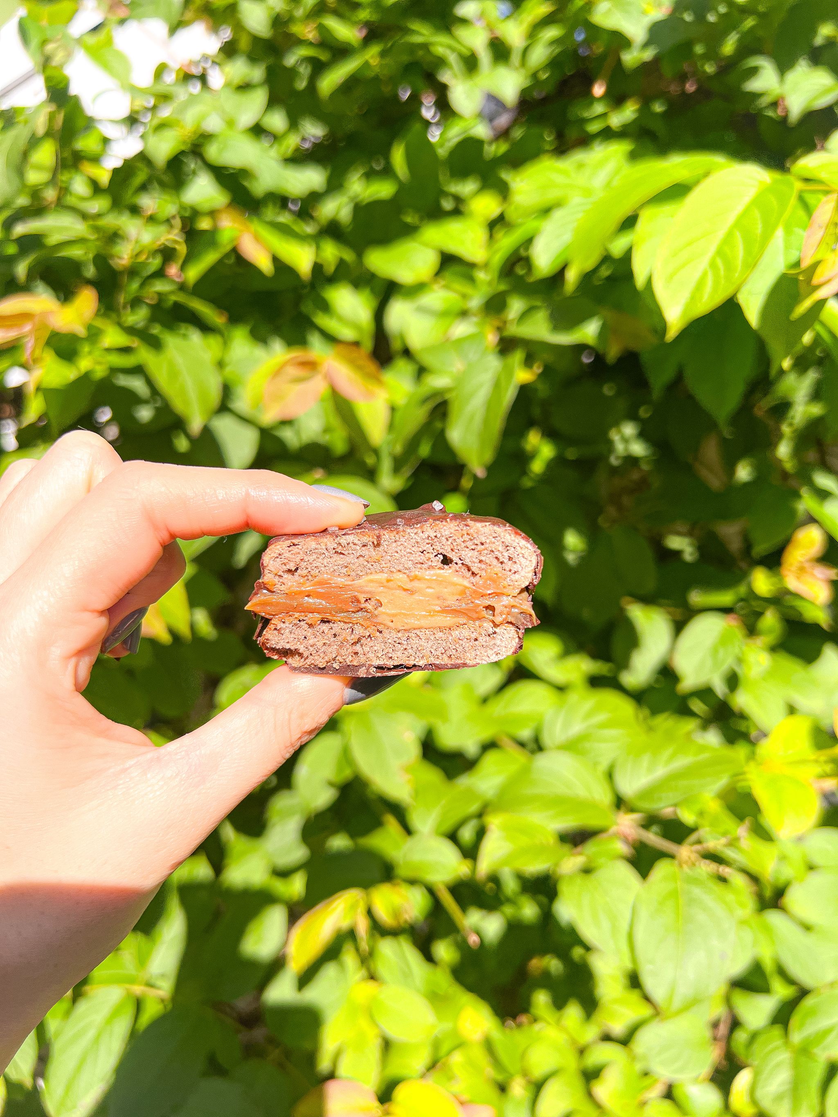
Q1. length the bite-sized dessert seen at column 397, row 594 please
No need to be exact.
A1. Maybe 6 cm.

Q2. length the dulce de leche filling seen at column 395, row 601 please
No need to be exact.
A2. Maybe 6 cm.

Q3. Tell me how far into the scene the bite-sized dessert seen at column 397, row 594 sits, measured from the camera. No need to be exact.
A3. Depth: 18 cm.

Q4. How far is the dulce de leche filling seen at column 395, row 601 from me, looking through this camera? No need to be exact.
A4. About 18 cm.

